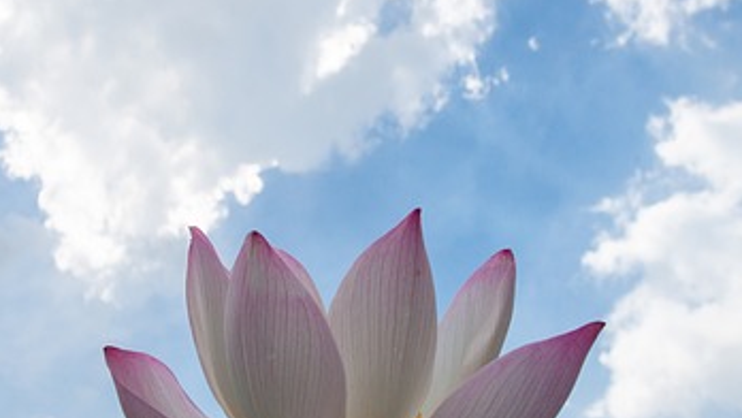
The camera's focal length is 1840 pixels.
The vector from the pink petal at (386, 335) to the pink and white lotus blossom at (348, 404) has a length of 1.4 in.
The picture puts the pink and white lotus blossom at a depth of 31.5 in.
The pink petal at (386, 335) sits 31.1 in from the camera.
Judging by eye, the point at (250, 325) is 30.3 in from the camera.
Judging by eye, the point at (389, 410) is 31.4 in from the camera.
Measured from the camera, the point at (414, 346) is 31.2 in away.
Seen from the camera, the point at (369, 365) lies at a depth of 31.2 in.
